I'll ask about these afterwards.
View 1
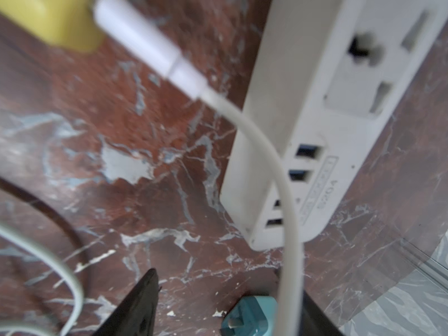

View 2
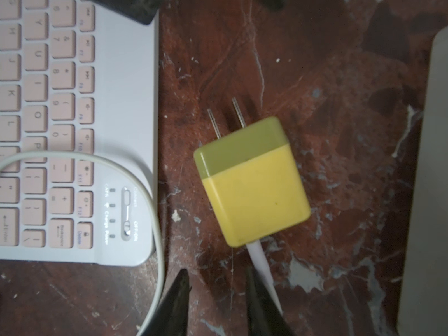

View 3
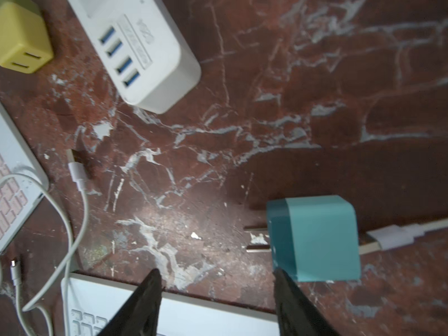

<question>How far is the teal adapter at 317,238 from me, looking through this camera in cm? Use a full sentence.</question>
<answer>The teal adapter at 317,238 is at a depth of 10.3 cm.</answer>
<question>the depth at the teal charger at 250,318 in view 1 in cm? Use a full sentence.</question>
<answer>Along the camera's viewing axis, the teal charger at 250,318 in view 1 is 15.8 cm out.</answer>
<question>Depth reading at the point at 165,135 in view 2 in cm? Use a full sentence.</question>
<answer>Seen from the camera, the point at 165,135 in view 2 lies at a depth of 10.9 cm.</answer>
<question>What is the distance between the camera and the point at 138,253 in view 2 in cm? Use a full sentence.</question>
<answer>The depth of the point at 138,253 in view 2 is 10.3 cm.</answer>
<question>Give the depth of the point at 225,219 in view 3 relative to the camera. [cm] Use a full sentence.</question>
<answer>From the lens, the point at 225,219 in view 3 is about 14.4 cm away.</answer>
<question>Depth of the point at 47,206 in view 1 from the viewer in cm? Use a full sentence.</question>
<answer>The depth of the point at 47,206 in view 1 is 7.0 cm.</answer>
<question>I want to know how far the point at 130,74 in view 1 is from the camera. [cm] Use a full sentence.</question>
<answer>The depth at the point at 130,74 in view 1 is 6.2 cm.</answer>
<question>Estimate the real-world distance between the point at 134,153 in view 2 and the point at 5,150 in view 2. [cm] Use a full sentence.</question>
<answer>The distance separating the point at 134,153 in view 2 and the point at 5,150 in view 2 is roughly 8.0 cm.</answer>
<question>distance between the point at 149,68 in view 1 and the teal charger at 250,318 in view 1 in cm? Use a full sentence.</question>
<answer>Between the point at 149,68 in view 1 and the teal charger at 250,318 in view 1, the distance is 18.2 cm.</answer>
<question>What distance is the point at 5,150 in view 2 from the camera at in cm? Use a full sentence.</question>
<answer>From the lens, the point at 5,150 in view 2 is about 10.7 cm away.</answer>
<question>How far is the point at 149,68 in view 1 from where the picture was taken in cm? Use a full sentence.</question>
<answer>Looking through the camera, the point at 149,68 in view 1 is about 6.4 cm away.</answer>
